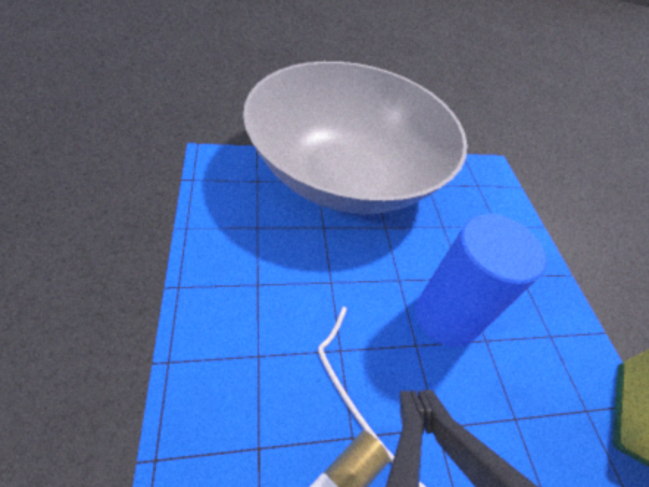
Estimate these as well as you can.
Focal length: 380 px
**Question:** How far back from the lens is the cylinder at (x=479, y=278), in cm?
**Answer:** Approximately 19.8 cm.

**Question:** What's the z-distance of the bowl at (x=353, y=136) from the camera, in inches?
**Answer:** The bowl at (x=353, y=136) sits about 14.9 in away.

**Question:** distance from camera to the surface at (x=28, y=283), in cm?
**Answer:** The surface at (x=28, y=283) sits about 25.1 cm away.

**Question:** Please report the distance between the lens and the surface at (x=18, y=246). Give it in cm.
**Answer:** Approximately 26.7 cm.

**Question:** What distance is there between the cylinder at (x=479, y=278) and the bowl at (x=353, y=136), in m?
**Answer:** Roughly 0.226 m.

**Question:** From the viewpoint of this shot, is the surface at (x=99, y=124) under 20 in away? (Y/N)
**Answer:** Y.

